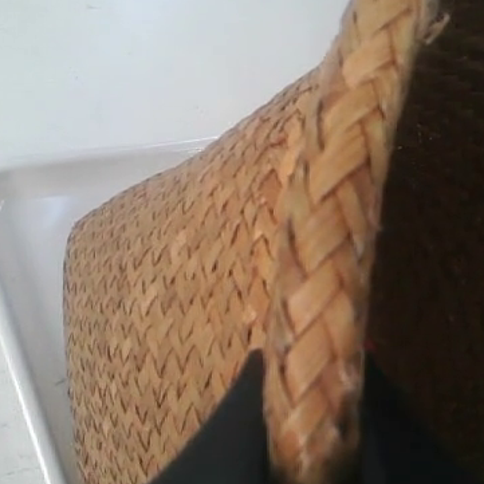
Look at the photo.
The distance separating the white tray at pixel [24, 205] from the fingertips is 27.2 centimetres.
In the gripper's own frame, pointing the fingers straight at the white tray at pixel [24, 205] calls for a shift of 14.5 centimetres left and 4.3 centimetres down.
